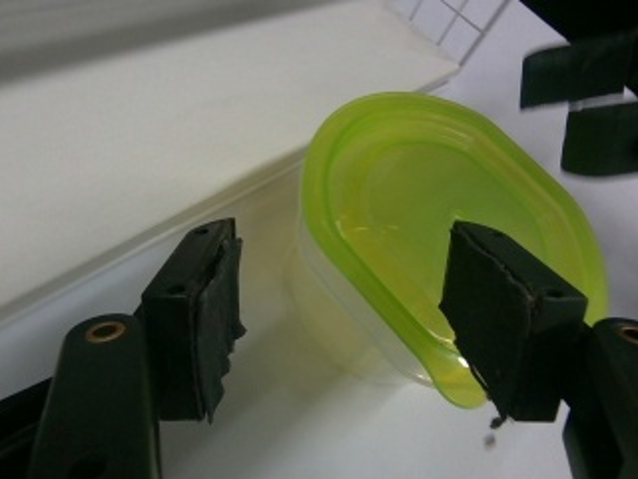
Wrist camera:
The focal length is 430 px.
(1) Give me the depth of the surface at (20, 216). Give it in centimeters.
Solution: About 13.4 cm from the camera.
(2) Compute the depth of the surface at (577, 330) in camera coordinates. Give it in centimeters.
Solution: About 7.3 cm from the camera.
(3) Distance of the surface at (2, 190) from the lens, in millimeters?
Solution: I'd say 136 mm.
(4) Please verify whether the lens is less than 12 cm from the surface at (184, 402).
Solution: yes
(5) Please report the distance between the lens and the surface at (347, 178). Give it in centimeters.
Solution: Close to 13.1 cm.
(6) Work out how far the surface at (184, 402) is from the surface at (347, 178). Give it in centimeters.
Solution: My estimate is 8.0 cm.
